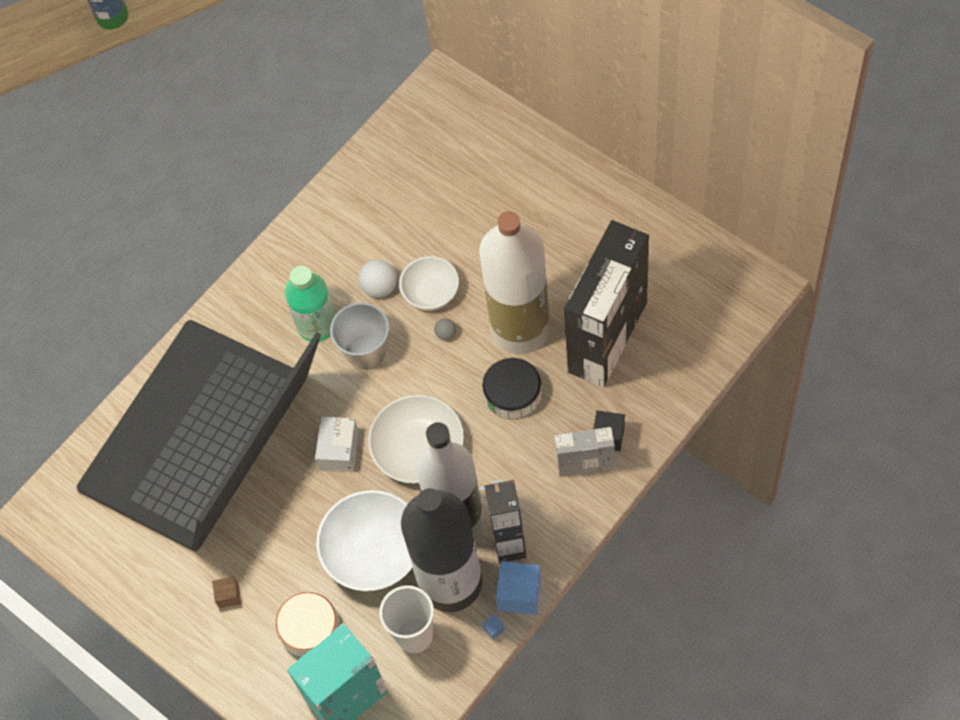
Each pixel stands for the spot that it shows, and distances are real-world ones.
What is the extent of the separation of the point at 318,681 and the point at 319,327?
0.574 metres

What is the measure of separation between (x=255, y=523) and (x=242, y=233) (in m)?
1.366

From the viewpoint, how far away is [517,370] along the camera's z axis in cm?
255.1

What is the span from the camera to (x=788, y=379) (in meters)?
2.926

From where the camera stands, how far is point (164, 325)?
12.095 feet

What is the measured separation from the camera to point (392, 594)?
2347 mm

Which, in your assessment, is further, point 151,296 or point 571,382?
point 151,296

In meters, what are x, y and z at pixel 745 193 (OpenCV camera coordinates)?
(0.380, -0.238, 2.544)

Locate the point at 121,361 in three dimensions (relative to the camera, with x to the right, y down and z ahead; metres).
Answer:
(-0.738, 0.003, 3.657)

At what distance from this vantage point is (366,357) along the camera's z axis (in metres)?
2.550

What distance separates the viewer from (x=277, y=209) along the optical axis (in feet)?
12.437

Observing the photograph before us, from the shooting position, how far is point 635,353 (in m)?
2.589

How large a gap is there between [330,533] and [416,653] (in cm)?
20.6

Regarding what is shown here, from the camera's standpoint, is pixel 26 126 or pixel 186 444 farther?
pixel 26 126

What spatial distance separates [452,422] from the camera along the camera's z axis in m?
2.540

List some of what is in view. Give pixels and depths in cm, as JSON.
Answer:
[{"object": "cup", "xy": [361, 334], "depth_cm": 262.8}, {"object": "box", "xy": [585, 451], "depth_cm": 244.1}]

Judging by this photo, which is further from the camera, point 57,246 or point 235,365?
point 57,246

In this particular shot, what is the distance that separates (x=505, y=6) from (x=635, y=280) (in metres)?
0.457
